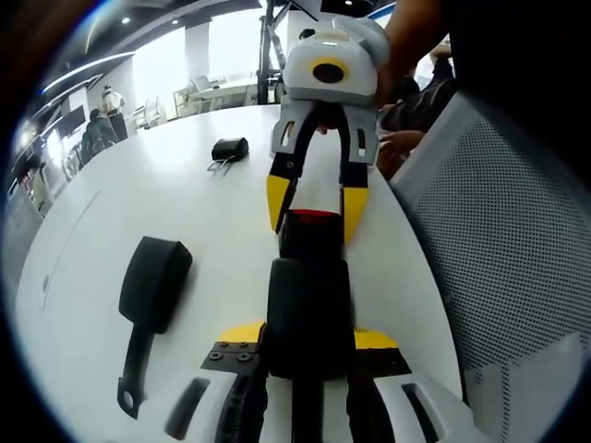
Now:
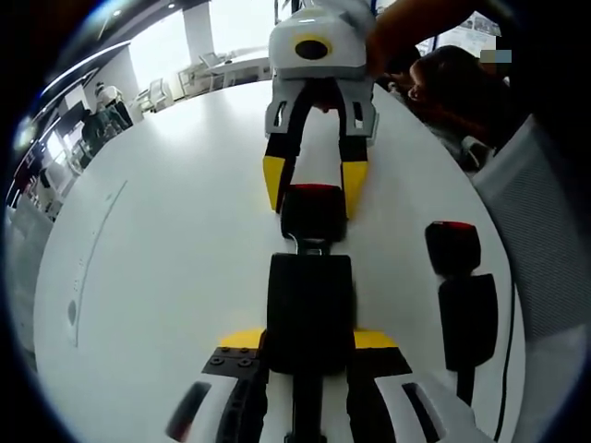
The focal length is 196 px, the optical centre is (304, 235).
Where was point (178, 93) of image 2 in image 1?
[172, 114]
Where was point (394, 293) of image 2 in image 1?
[229, 274]
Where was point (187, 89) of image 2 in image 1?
[181, 111]
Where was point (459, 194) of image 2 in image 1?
hidden
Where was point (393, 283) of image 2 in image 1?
[231, 266]
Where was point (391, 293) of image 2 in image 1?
[226, 274]
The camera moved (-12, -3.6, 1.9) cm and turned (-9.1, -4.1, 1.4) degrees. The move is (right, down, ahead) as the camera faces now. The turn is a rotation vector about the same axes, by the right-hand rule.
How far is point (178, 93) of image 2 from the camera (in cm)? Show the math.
In image 1: (172, 114)
Lens distortion: too large to triangulate
Depth ≈ 272.7 cm
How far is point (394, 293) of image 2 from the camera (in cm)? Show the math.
In image 1: (229, 274)
Lens distortion: too large to triangulate
Depth ≈ 13.7 cm
